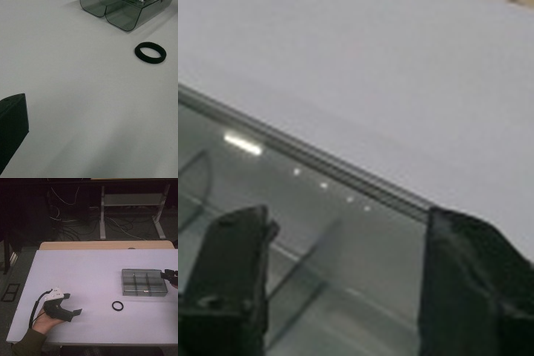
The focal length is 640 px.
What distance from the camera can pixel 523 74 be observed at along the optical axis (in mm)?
301

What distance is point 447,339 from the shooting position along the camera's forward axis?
0.087m

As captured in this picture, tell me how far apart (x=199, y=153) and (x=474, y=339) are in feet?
0.668

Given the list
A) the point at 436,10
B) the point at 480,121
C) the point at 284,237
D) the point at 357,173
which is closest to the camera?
the point at 284,237

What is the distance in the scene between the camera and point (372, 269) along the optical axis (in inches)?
8.84

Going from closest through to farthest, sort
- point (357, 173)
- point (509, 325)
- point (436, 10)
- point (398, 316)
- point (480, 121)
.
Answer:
point (509, 325) < point (398, 316) < point (357, 173) < point (480, 121) < point (436, 10)

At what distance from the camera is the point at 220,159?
0.261 meters

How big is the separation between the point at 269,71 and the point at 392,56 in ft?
0.194

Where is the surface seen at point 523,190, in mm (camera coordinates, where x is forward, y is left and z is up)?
(251, -63, -5)

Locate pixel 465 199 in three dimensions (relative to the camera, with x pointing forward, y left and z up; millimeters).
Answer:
(248, -41, -9)

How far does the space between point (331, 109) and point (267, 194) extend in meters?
0.056

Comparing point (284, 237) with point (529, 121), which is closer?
point (284, 237)

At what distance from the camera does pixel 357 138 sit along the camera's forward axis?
0.889 feet

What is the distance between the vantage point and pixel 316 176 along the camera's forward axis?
0.836 feet

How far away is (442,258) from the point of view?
90 millimetres

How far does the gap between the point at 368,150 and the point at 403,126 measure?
0.83 inches

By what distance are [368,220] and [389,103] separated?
68 millimetres

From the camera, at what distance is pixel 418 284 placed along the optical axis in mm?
221

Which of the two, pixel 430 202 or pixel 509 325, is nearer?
pixel 509 325

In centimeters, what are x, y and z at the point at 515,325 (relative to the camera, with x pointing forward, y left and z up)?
(7.2, -1.7, -1.6)

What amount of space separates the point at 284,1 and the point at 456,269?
0.288 meters

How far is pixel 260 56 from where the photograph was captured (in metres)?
0.312

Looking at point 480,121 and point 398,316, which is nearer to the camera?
point 398,316
